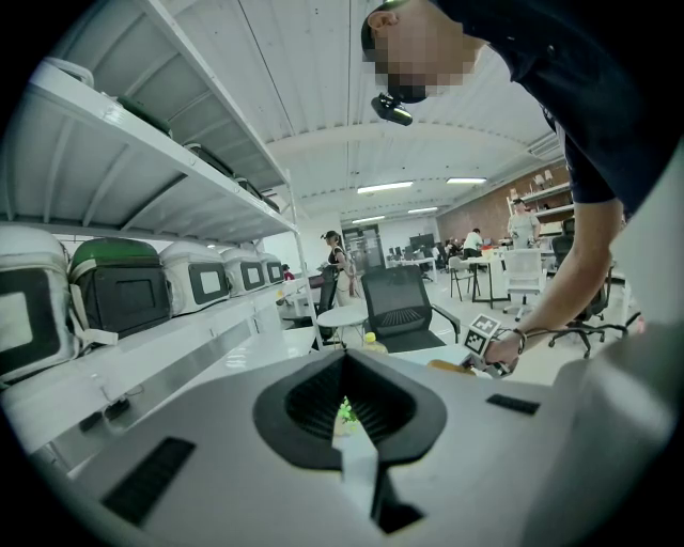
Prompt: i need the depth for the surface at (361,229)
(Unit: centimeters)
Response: Approximately 484.8 centimeters

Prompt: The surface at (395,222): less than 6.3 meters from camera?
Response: Yep

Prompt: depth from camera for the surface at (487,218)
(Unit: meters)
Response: Approximately 3.834 meters

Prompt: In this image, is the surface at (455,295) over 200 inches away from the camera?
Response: Nope

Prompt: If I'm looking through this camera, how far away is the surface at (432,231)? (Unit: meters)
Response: Approximately 4.785 meters

